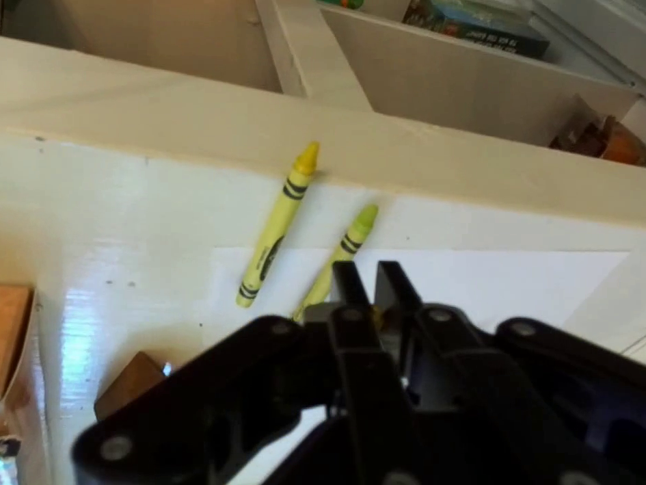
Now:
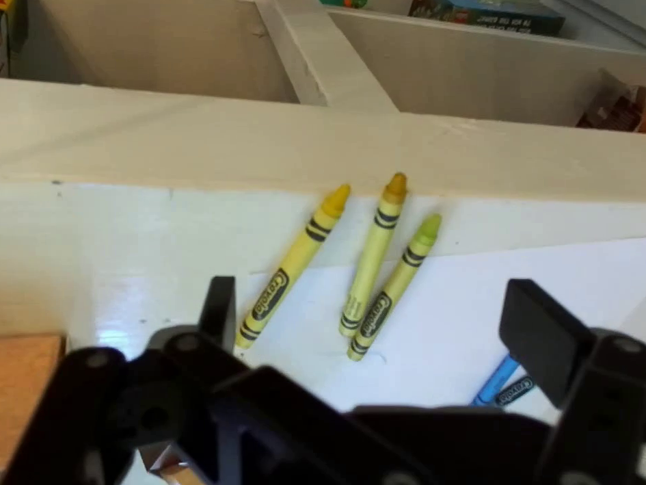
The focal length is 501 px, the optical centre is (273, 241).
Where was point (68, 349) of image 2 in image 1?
[38, 301]
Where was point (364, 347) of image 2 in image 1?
hidden
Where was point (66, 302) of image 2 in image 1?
[38, 256]
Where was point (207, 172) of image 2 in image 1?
[183, 146]
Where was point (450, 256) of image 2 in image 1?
[396, 250]
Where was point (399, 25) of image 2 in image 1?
[389, 30]
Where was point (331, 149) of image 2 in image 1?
[302, 138]
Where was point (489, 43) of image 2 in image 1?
[473, 57]
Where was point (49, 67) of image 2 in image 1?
[40, 30]
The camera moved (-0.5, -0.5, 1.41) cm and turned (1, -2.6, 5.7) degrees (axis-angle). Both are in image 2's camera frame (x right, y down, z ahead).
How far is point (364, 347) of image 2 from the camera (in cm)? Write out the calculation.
Match in image 1: hidden, so can't triangulate
Estimated depth ≈ 24.0 cm
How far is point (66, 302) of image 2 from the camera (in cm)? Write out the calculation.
Match in image 1: (38, 256)
Lens distortion: small
Corrected for the turn = (38, 256) rotated by (-1, 2.6, -5.7) degrees = (68, 286)
Disparity in y = 286 − 302 = -16 px
Pixels from centre = 286 − 241 = 45 px
Depth = (focal length × move down − pixels from centre × move ahead) ÷ disparity = (501 × (-0.5) − 45 × 1.41) ÷ (-16) = (-250.5 − 63.45) ÷ (-16) = -313.95 ÷ (-16) = 19.6 cm
